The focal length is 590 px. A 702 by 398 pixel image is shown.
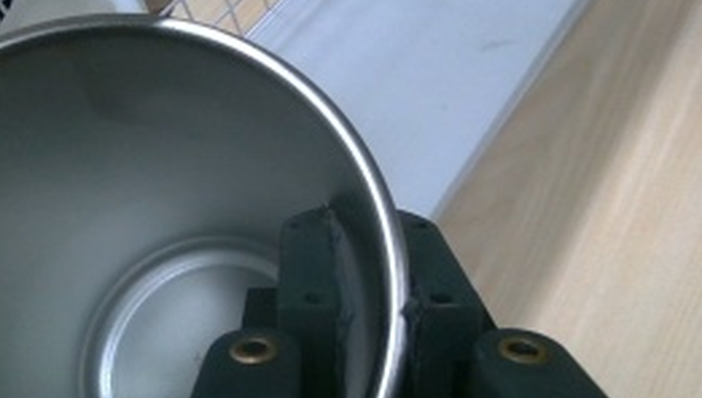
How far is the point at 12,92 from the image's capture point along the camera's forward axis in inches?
4.86

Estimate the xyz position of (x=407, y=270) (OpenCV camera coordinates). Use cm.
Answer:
(0.8, 1.1, 8.7)

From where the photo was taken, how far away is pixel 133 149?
0.153 meters

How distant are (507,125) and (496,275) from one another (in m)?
0.079

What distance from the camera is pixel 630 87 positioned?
10.97 inches

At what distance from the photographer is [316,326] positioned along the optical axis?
3.05 inches

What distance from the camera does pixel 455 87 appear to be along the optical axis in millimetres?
275

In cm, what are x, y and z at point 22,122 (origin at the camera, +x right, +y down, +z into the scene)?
(-7.7, -1.8, 13.1)

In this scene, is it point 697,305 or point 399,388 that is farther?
point 697,305

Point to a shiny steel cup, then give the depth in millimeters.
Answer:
(36, 302), 155 millimeters

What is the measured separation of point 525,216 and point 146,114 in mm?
164

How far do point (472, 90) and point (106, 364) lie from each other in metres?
0.193

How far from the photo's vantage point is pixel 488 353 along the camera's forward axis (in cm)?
7.2

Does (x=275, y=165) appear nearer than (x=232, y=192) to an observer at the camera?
Yes

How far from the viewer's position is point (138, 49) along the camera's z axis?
0.400 ft

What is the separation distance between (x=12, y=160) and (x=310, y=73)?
180mm

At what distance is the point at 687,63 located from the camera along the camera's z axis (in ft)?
0.925
